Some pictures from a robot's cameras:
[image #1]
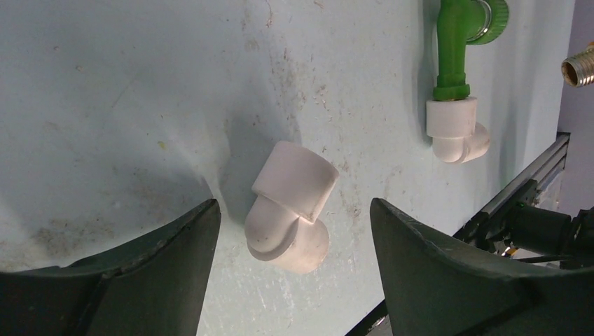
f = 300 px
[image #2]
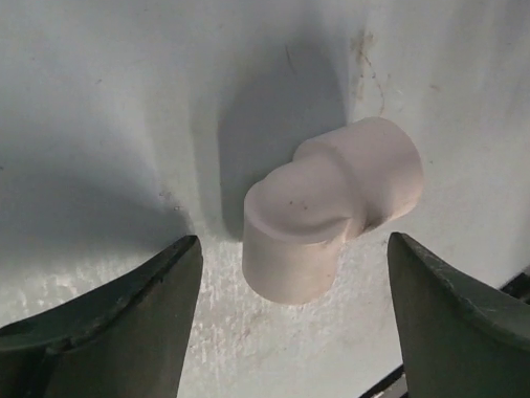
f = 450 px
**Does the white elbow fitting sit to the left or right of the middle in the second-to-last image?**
right

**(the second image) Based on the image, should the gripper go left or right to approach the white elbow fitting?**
right

